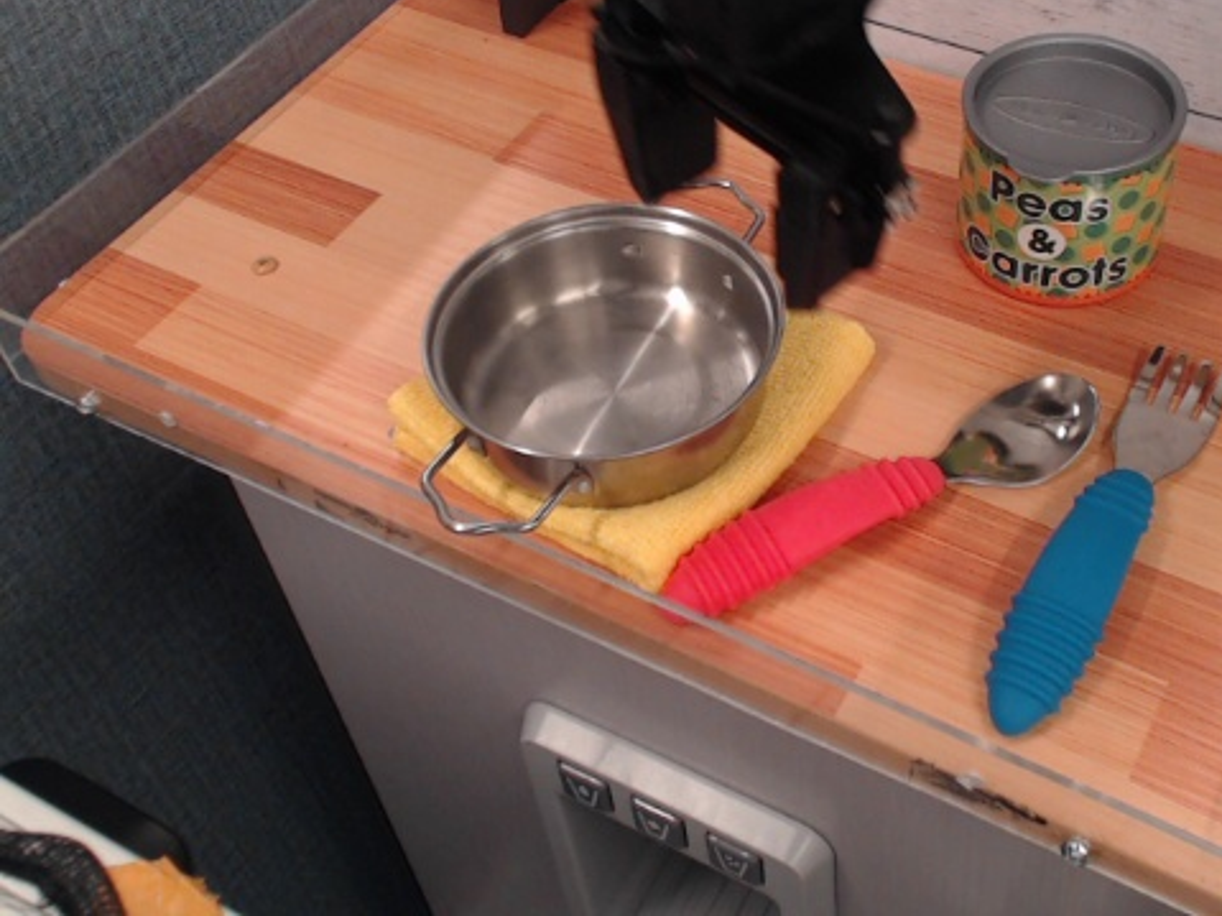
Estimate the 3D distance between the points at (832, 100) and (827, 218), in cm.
2.8
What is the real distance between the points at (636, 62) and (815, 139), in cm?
5.7
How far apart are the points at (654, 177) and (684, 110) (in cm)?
1.9
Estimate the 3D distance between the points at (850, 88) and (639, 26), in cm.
6.7
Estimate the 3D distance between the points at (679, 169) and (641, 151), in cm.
1.8
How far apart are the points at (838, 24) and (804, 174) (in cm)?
3.6
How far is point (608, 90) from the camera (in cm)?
38.2
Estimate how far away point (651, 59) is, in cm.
37.7
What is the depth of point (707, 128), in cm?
40.8
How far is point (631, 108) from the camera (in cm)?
38.1
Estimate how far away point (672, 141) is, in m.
0.400
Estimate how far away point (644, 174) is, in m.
0.398
